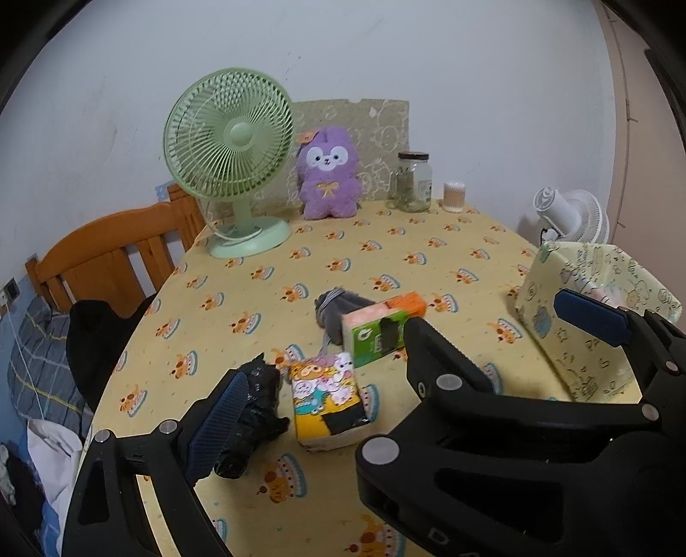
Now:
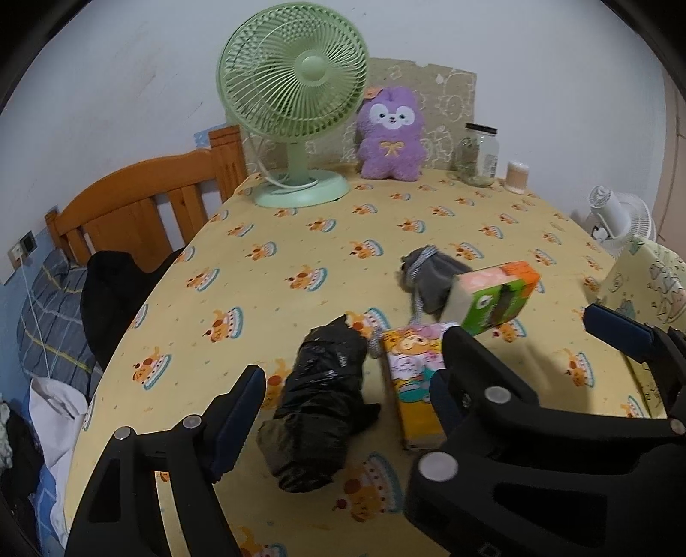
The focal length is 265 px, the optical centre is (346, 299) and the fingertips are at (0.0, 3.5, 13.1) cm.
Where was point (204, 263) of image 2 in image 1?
[168, 314]
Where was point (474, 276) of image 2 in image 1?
[357, 314]
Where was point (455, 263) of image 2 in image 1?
[357, 300]
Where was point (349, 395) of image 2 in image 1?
[261, 411]
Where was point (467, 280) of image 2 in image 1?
[349, 319]
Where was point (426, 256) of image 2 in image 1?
[330, 298]
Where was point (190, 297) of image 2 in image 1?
[159, 344]
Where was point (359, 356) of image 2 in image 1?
[269, 383]
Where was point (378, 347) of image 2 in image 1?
[288, 375]
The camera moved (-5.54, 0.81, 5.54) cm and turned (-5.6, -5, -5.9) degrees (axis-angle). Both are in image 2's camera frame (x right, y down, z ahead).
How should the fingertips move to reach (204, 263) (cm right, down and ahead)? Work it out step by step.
Match in image 1: (168, 314)
Lens distortion: too large to triangulate
Depth ~ 27.7 cm
Right of the camera ~ -16.7 cm
Down from the camera ~ -4.3 cm
Offset = (right, down, depth) - fingertips = (-16.7, -4.3, 27.7) - (0.0, 3.5, 13.1) = (-16.7, -7.8, 14.6) cm
Between the fingers? no
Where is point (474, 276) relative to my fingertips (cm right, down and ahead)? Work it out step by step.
Match in image 1: (357, 314)
Lens distortion: too large to triangulate
Depth ~ 15.6 cm
Right of the camera ~ 8.3 cm
Down from the camera ~ -1.5 cm
Offset = (right, down, depth) - fingertips = (8.3, -1.5, 15.6) - (0.0, 3.5, 13.1) = (8.3, -5.0, 2.5) cm
Between the fingers? no
